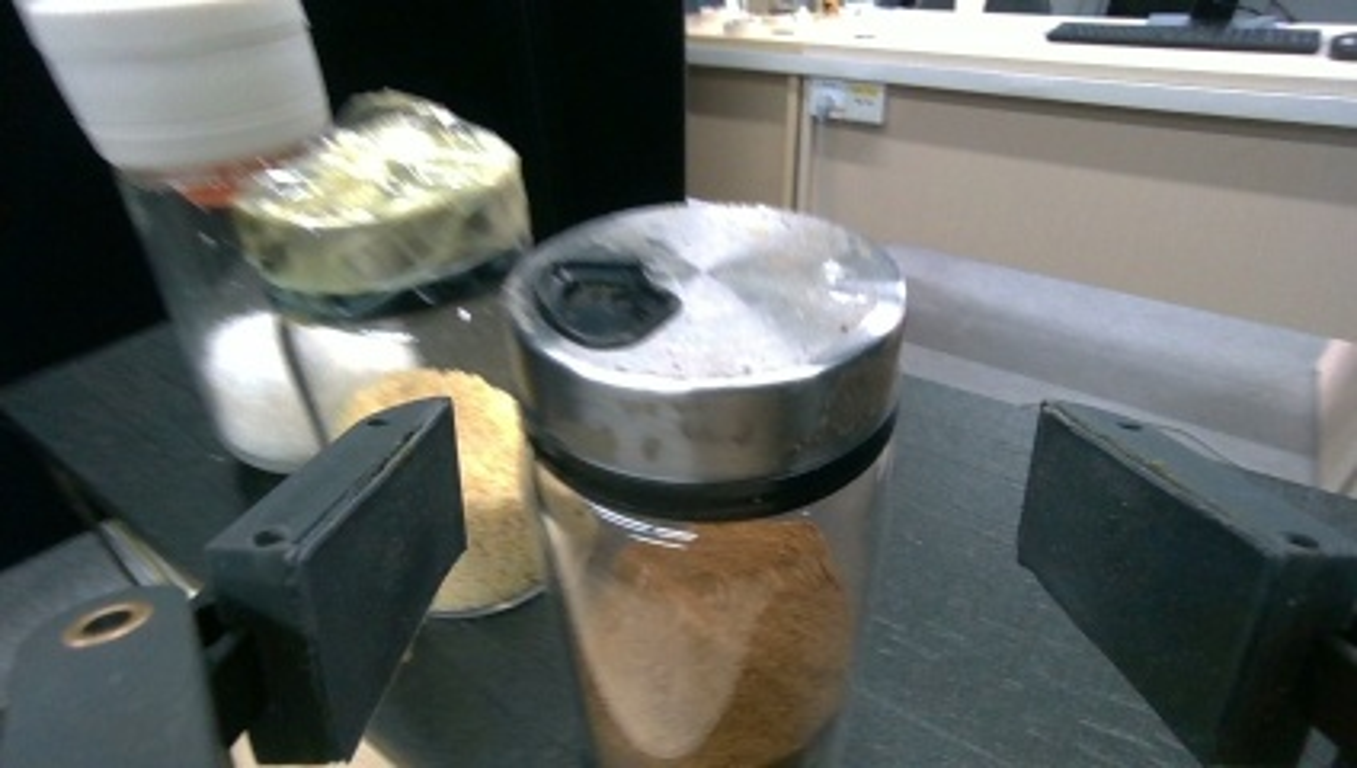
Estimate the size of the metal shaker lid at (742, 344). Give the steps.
Real size ≈ 4.7 cm
Endpoints: (513, 344), (897, 344)
Apparent size = 897 − 513 = 384 px
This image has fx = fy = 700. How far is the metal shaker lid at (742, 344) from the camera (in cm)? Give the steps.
Depth = focal length × real size / apparent size = 700 × 4.7 / 384 = 8.6 cm
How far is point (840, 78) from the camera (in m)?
1.507
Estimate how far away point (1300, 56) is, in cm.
120.4
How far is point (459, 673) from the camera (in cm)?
16.6
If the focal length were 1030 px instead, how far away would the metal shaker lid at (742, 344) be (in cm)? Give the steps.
Depth = focal length × real size / apparent size = 1030 × 4.7 / 384 = 12.6 cm
